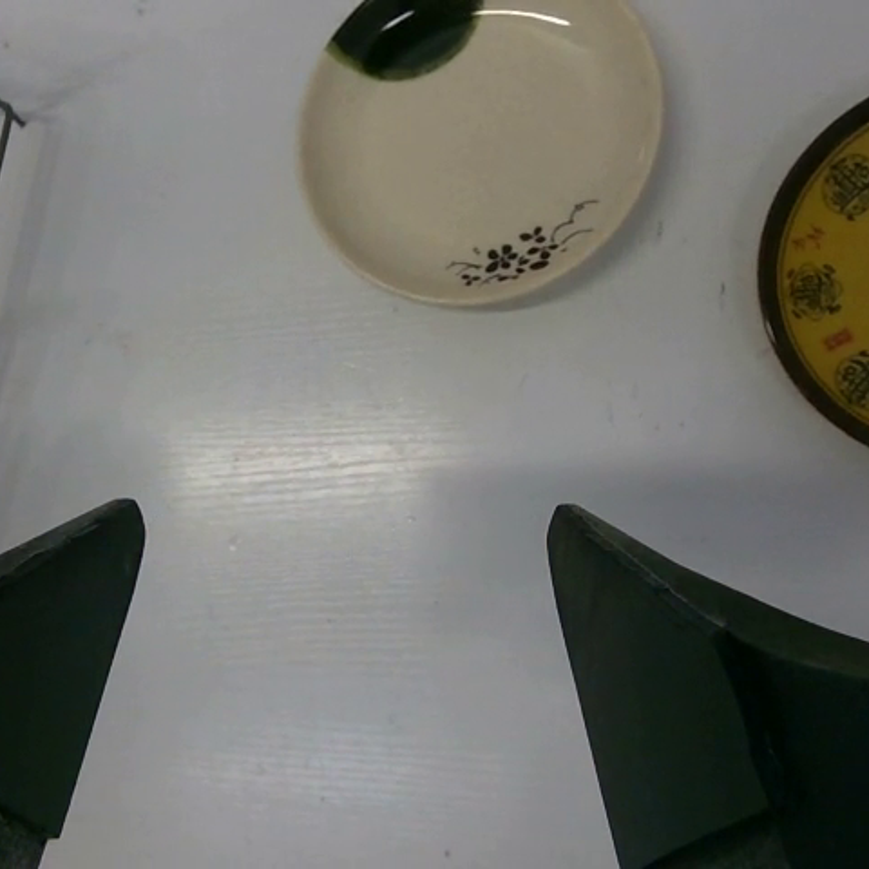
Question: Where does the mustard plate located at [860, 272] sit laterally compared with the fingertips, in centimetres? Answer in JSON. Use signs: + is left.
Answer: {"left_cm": -19.8}

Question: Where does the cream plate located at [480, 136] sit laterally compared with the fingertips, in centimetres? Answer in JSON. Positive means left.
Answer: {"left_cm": -5.6}

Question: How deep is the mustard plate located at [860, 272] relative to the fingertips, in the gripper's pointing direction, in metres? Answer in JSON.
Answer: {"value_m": 0.141}

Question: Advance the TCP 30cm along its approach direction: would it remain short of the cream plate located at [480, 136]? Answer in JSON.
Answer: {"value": false}

